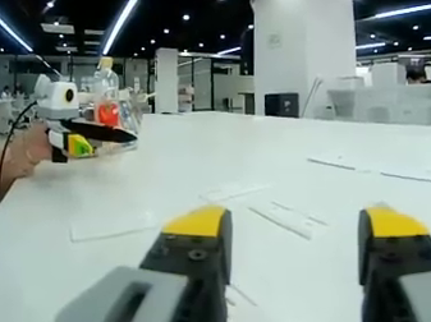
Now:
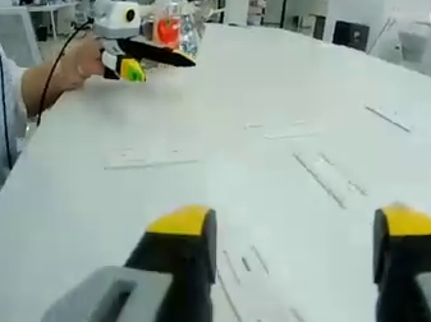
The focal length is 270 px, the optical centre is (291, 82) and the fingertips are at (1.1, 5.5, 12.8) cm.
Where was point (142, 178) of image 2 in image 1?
[107, 246]
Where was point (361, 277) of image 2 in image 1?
[343, 291]
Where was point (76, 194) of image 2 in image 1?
[45, 265]
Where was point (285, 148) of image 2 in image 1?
[240, 204]
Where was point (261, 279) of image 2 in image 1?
[251, 311]
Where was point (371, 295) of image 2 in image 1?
[357, 298]
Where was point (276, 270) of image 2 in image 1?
[262, 301]
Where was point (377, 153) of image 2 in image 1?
[329, 192]
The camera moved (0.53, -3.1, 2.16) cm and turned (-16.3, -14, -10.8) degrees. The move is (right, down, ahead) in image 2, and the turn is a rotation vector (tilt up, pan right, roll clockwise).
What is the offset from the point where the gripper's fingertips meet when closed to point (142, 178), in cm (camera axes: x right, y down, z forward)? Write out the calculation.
Match in image 1: (107, 246)
Lens distortion: too large to triangulate
Depth ≈ 23.0 cm
Right of the camera ≈ -15.0 cm
Down from the camera ≈ 9.7 cm
Offset = (right, down, depth) − fingertips = (-15.0, 9.7, 23.0) − (1.1, 5.5, 12.8) = (-16.1, 4.2, 10.2) cm
Between the fingers? no
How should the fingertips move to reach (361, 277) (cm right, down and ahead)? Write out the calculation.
Match in image 1: (343, 291)
Lens distortion: large, but it has little effect on this depth
Corrected for the turn = (343, 291) rotated by (16.3, 14, 10.8) degrees = (371, 207)
Shift in y = 207 − 277 = -70 px
Pixels from centre = 207 − 82 = 125 px
Depth = (focal length × move down − pixels from centre × move ahead) ÷ shift = (270 × (-3.1) − 125 × 2.16) ÷ (-70) = (-837 − 270) ÷ (-70) = -1107 ÷ (-70) = 15.8 cm
Right of the camera ≈ 5.3 cm
Down from the camera ≈ 14.6 cm
Offset = (right, down, depth) − fingertips = (5.3, 14.6, 15.8) − (1.1, 5.5, 12.8) = (4.2, 9.1, 3.0) cm
Between the fingers? no
